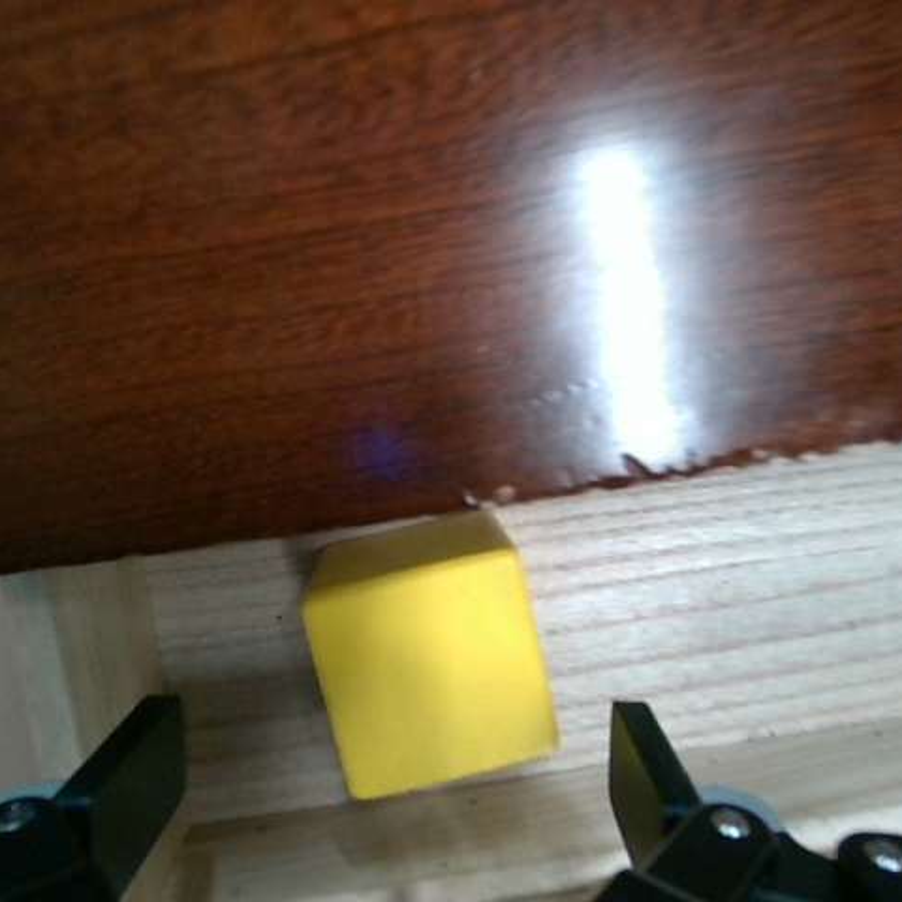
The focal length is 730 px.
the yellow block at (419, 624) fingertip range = 2.2 cm
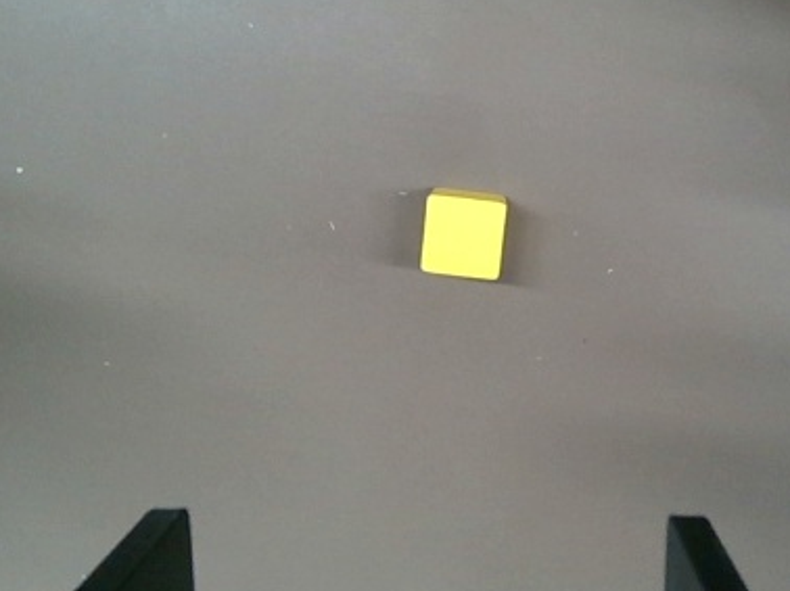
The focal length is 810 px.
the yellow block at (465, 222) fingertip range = 34.2 cm
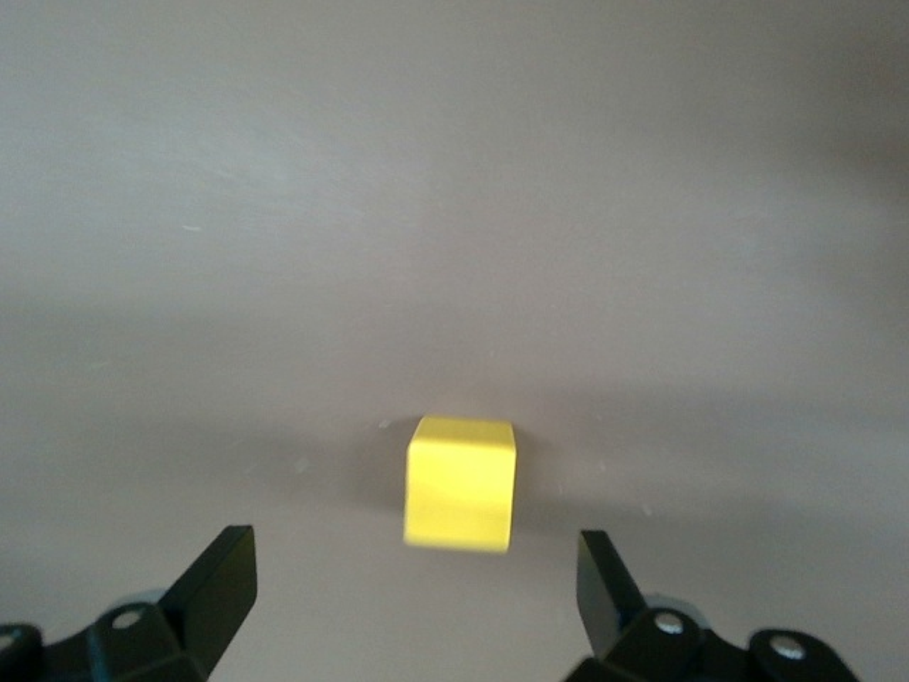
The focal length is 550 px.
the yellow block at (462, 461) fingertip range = 8.8 cm
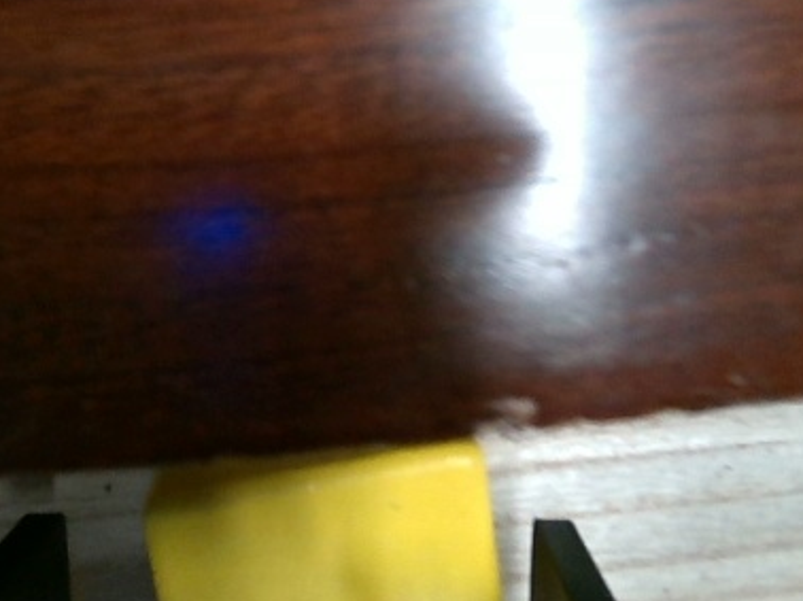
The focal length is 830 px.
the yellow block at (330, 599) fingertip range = 4.5 cm
